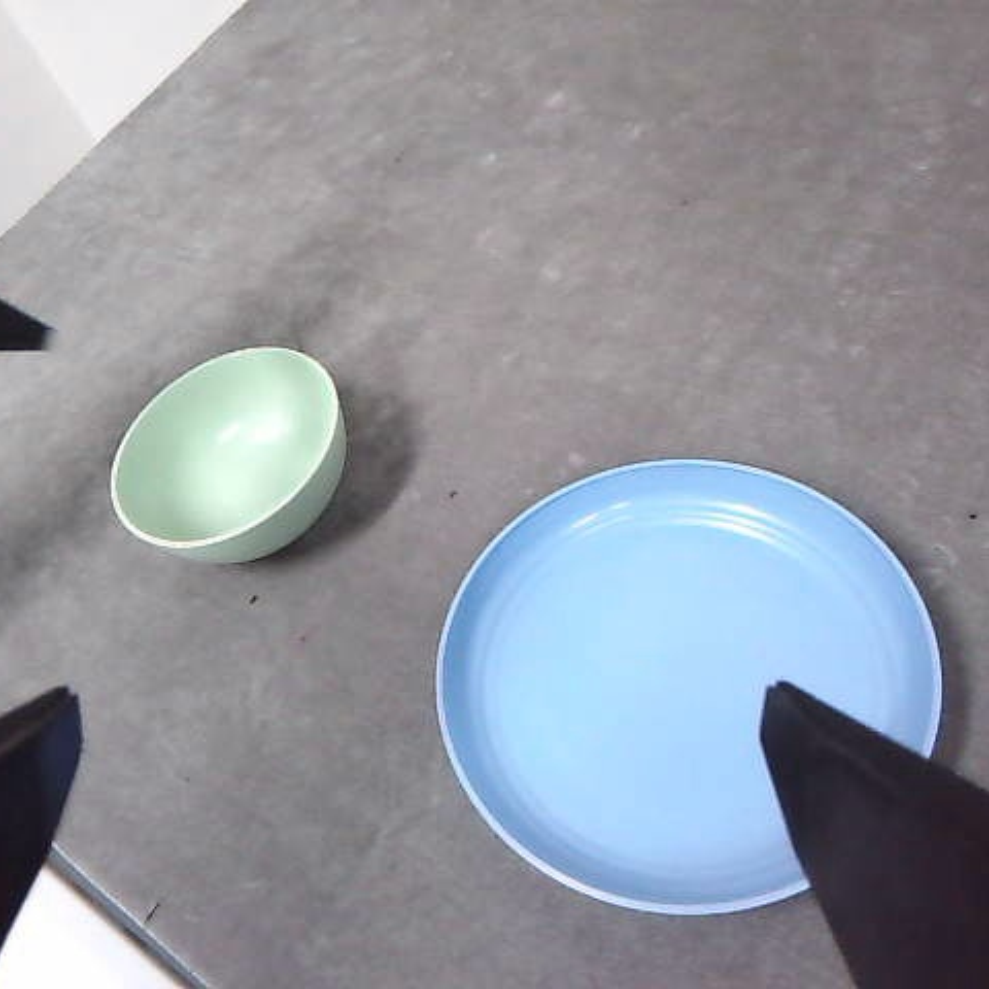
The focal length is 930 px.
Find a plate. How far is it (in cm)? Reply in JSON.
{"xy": [621, 629], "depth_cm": 41.9}
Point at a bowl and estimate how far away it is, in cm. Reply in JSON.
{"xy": [227, 464], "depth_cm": 56.8}
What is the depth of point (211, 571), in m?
0.525
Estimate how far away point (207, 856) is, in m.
0.427
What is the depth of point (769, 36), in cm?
63.5
